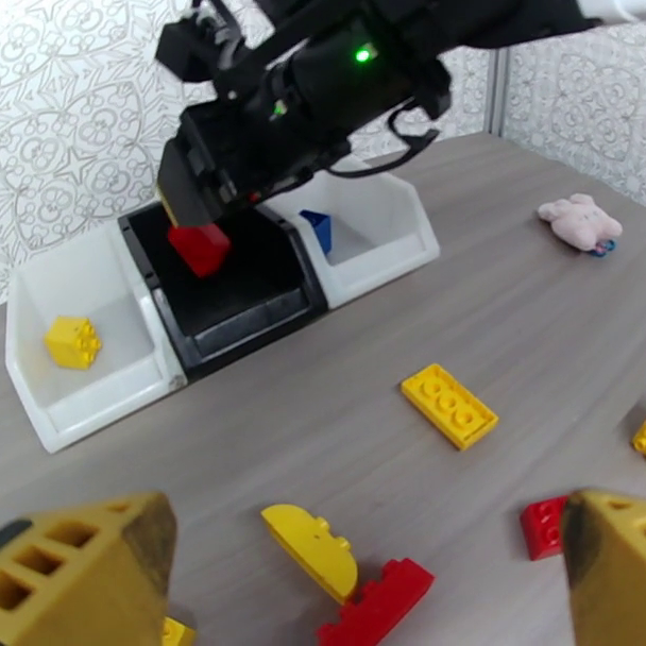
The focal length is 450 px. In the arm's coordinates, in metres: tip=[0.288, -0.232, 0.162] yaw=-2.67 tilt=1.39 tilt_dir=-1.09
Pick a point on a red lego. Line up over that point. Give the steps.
Red lego: at (386, 601)
Going straight down, the gripper lands at: (362, 621)
Gap right in the picture: about 0.011 m
Gap up in the picture: about 0.010 m
Picture right, in the arm's axes = (cos(yaw), sin(yaw)) = (cos(-2.67), sin(-2.67)) = (-0.891, -0.454)
Picture up, in the arm's axes = (-sin(yaw), cos(yaw)) = (0.454, -0.891)
Move = gap right * picture right + gap up * picture up = 0.011 * (-0.891, -0.454) + 0.010 * (0.454, -0.891) = (-0.005, -0.014) m
New position = tip + move = (0.288, -0.232) + (-0.005, -0.014) = (0.283, -0.246) m
Distance to move = sqrt((-0.005)^2 + (-0.014)^2) = 0.015 m
Lined up to begin with (within 0.02 m)? 0.015 < 0.02, so yes
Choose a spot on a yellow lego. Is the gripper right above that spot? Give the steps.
Yellow lego: at (448, 405)
Going straight down, the gripper lands at: (362, 621)
Gap right in the picture: about 0.059 m
Gap up in the picture: about 0.147 m
Picture right, in the arm's axes = (cos(yaw), sin(yaw)) = (cos(-2.67), sin(-2.67)) = (-0.891, -0.454)
Picture up, in the arm's axes = (-sin(yaw), cos(yaw)) = (0.454, -0.891)
Move = gap right * picture right + gap up * picture up = 0.059 * (-0.891, -0.454) + 0.147 * (0.454, -0.891) = (0.014, -0.158) m
New position = tip + move = (0.288, -0.232) + (0.014, -0.158) = (0.302, -0.390) m
Distance to move = sqrt(0.014^2 + (-0.158)^2) = 0.159 m
Lined up (within 0.02 m)? 0.159 >= 0.02, so no
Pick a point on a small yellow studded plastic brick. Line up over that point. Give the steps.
Small yellow studded plastic brick: at (73, 346)
Going straight down, the gripper lands at: (362, 621)
Gap right in the picture: about -0.237 m
Gap up in the picture: about 0.180 m
Picture right, in the arm's axes = (cos(yaw), sin(yaw)) = (cos(-2.67), sin(-2.67)) = (-0.891, -0.454)
Picture up, in the arm's axes = (-sin(yaw), cos(yaw)) = (0.454, -0.891)
Move = gap right * picture right + gap up * picture up = -0.237 * (-0.891, -0.454) + 0.180 * (0.454, -0.891) = (0.293, -0.053) m
New position = tip + move = (0.288, -0.232) + (0.293, -0.053) = (0.581, -0.285) m
Distance to move = sqrt(0.293^2 + (-0.053)^2) = 0.298 m
Lined up to begin with (within 0.02 m)? 0.298 >= 0.02, so no
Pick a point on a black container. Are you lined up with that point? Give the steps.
Black container: at (251, 286)
Going straight down, the gripper lands at: (362, 621)
Gap right in the picture: about -0.100 m
Gap up in the picture: about 0.288 m
Picture right, in the arm's axes = (cos(yaw), sin(yaw)) = (cos(-2.67), sin(-2.67)) = (-0.891, -0.454)
Picture up, in the arm's axes = (-sin(yaw), cos(yaw)) = (0.454, -0.891)
Move = gap right * picture right + gap up * picture up = -0.100 * (-0.891, -0.454) + 0.288 * (0.454, -0.891) = (0.220, -0.211) m
New position = tip + move = (0.288, -0.232) + (0.220, -0.211) = (0.508, -0.443) m
Distance to move = sqrt(0.220^2 + (-0.211)^2) = 0.305 m
Lined up (within 0.02 m)? 0.305 >= 0.02, so no
